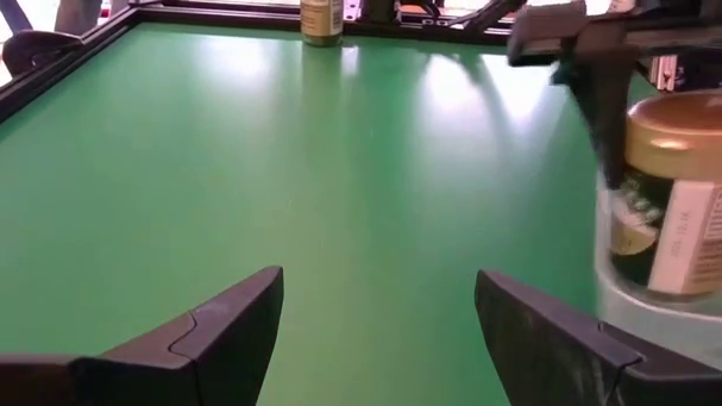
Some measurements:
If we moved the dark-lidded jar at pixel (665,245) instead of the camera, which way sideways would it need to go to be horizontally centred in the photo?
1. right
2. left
2. left
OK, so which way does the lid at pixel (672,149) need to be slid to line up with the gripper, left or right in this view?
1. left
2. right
1. left
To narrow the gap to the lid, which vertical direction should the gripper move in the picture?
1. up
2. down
1. up
